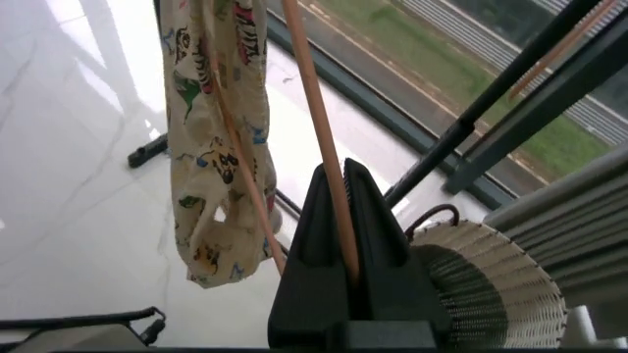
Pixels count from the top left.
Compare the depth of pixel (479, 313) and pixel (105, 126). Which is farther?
Looks like pixel (105, 126).
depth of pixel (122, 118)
That's 1.159 metres.
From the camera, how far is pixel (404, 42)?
Roughly 1.268 metres from the viewpoint.
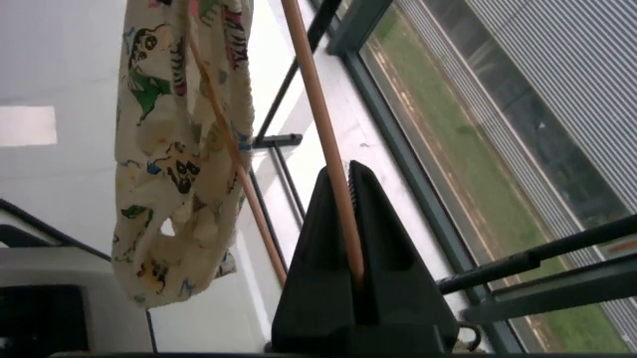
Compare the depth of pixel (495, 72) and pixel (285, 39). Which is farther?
Looks like pixel (285, 39).
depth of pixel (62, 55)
That's 1.125 metres.
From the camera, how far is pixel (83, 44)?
Roughly 1.181 metres from the viewpoint.
